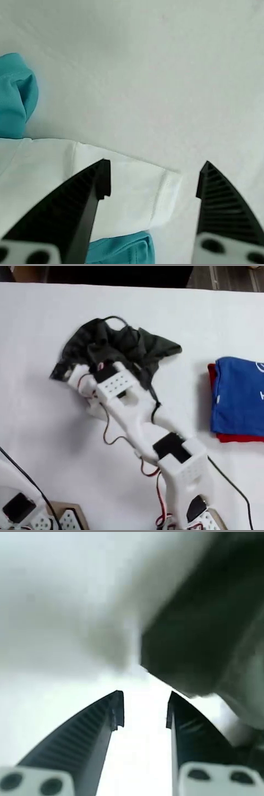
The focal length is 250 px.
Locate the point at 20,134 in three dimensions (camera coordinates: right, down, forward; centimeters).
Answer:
(-10.3, 0.2, 22.6)

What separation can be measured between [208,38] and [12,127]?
0.198m

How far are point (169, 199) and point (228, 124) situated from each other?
9.1 cm

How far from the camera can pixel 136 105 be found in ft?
0.785

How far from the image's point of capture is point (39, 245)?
0.075m

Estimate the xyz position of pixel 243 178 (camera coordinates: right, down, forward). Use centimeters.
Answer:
(10.6, 4.4, 24.2)

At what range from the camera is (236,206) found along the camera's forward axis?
0.313 ft

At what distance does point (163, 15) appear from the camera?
0.235 meters

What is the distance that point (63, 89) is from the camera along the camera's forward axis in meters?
0.239

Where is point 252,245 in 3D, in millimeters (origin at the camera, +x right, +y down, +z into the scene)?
(37, 34, 77)

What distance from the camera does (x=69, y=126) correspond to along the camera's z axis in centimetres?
24.1

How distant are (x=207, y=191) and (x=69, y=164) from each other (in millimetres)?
144

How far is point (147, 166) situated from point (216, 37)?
137 mm

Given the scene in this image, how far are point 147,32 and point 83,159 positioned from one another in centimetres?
13.4

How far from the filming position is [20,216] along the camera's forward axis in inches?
7.92

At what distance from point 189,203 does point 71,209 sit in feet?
0.568

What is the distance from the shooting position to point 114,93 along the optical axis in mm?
239

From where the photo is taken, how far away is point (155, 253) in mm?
246
